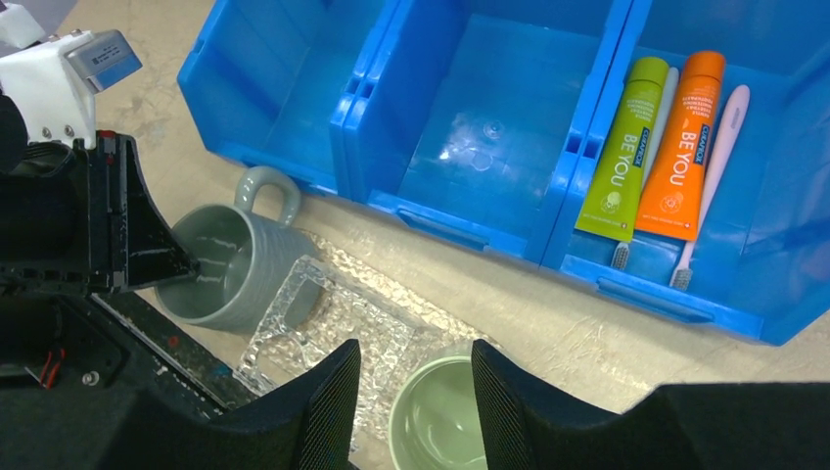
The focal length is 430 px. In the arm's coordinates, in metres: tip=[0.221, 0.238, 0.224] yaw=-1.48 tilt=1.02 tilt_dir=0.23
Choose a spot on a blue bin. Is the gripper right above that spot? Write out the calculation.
Blue bin: pixel (470, 227)
Spot straight below the gripper: (474, 351)
Error right in the image ≈ 0.006 m
Error up in the image ≈ 0.088 m
Image right, in the arm's axes = (cos(yaw), sin(yaw)) = (cos(-1.48), sin(-1.48)) = (0.091, -0.996)
Image up, in the arm's axes = (-sin(yaw), cos(yaw)) = (0.996, 0.091)
Move = error right × image right + error up × image up = 0.006 × (0.091, -0.996) + 0.088 × (0.996, 0.091) = (0.088, 0.002) m
Goal = tip + move = (0.221, 0.238) + (0.088, 0.002) = (0.309, 0.240) m
Length of the move = √(0.088² + 0.002²) = 0.088 m
Lined up (within 0.02 m)? 0.088 ≥ 0.02, so no
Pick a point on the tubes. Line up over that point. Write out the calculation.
Tubes: pixel (680, 147)
Spot straight below the gripper: (474, 351)
Error right in the image ≈ 0.168 m
Error up in the image ≈ 0.149 m
Image right, in the arm's axes = (cos(yaw), sin(yaw)) = (cos(-1.48), sin(-1.48)) = (0.091, -0.996)
Image up, in the arm's axes = (-sin(yaw), cos(yaw)) = (0.996, 0.091)
Move = error right × image right + error up × image up = 0.168 × (0.091, -0.996) + 0.149 × (0.996, 0.091) = (0.164, -0.154) m
Goal = tip + move = (0.221, 0.238) + (0.164, -0.154) = (0.385, 0.084) m
Length of the move = √(0.164² + (-0.154)²) = 0.225 m
Lined up before the move (within 0.02 m)? 0.225 ≥ 0.02, so no
